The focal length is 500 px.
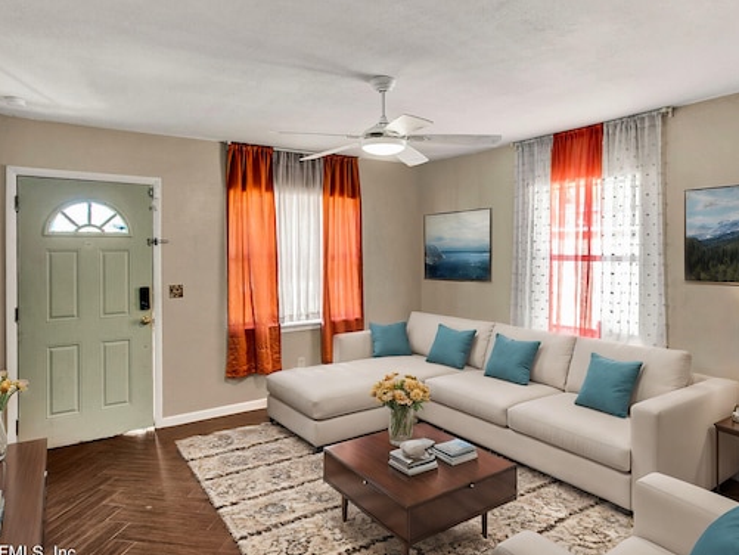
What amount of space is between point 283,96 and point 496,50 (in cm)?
149

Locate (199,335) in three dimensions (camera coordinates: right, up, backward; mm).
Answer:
(-1578, -541, -4753)

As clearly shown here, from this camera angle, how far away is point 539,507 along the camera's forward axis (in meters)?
2.99

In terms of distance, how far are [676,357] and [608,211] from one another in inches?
53.9

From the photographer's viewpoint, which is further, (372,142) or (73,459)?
(73,459)

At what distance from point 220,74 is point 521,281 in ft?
10.7

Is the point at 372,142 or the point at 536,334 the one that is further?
the point at 536,334

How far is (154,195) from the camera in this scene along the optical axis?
14.8 ft

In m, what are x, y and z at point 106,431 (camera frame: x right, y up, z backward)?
(-2.23, -1.31, -4.39)

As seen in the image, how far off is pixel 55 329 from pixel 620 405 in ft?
14.1

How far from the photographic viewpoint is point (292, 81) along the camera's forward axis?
3.12 m

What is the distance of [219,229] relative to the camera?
4.83 metres

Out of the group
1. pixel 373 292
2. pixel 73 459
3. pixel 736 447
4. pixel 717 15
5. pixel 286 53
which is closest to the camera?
pixel 717 15

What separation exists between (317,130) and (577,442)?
3.16 meters

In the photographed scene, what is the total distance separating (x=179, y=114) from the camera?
3.88 metres

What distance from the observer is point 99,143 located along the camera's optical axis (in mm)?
4262

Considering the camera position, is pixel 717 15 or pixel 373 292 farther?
pixel 373 292

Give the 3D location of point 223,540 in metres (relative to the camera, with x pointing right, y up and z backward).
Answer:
(-0.78, -1.41, -2.76)

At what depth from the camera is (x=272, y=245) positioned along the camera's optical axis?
5050 mm

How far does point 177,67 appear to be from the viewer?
288cm

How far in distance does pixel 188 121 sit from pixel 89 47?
147 cm

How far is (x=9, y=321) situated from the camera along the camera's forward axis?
395 cm

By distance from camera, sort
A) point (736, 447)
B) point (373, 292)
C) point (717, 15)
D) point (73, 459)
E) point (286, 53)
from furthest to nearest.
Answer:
point (373, 292)
point (73, 459)
point (736, 447)
point (286, 53)
point (717, 15)
